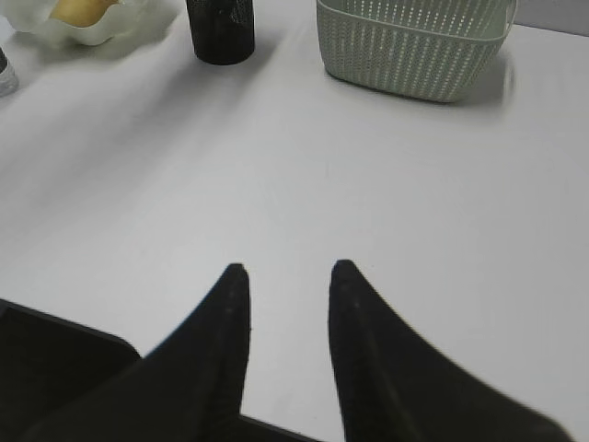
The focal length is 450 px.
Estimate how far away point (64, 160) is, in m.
0.445
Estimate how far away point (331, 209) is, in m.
0.413
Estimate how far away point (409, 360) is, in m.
0.075
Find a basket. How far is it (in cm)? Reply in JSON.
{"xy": [414, 46], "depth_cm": 45.5}
